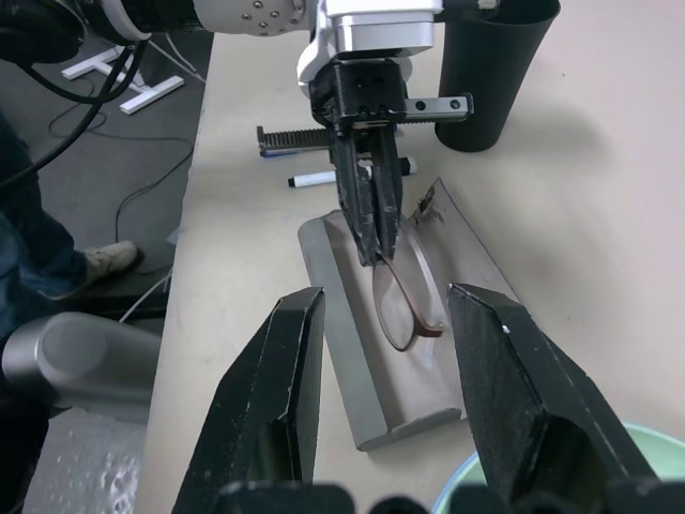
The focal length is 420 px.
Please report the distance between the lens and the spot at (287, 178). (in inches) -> 13.8 in.
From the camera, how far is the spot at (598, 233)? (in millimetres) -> 305 mm.
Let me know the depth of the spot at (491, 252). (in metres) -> 0.295 m.
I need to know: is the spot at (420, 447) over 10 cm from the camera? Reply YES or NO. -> YES.
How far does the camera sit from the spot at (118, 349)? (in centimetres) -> 42.0 cm.
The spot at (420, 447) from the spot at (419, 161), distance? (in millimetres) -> 226 mm.
